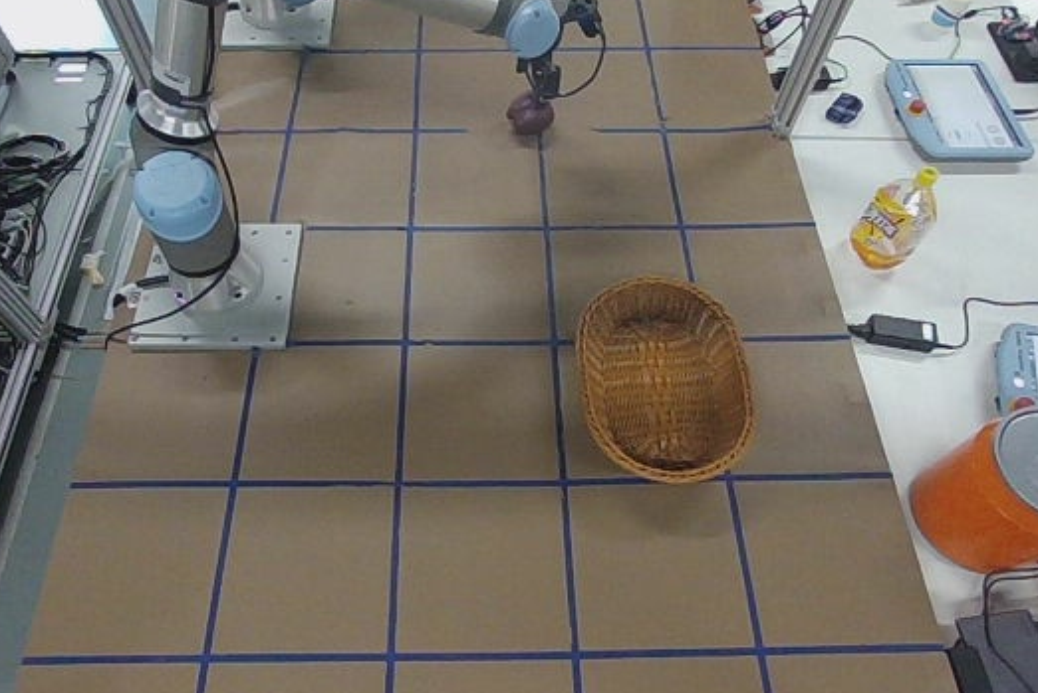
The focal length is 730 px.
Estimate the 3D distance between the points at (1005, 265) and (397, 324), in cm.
111.3
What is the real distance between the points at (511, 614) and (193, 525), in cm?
46.1
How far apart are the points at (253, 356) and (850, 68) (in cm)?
141.8
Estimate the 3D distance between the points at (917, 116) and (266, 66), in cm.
133.4
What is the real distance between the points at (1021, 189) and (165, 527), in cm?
166.4
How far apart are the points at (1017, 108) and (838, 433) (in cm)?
97.8
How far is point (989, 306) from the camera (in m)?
1.299
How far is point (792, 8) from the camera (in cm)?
170.1
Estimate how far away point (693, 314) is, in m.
1.165
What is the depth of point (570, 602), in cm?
97.5
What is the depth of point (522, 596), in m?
0.980
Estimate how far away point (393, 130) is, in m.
1.419
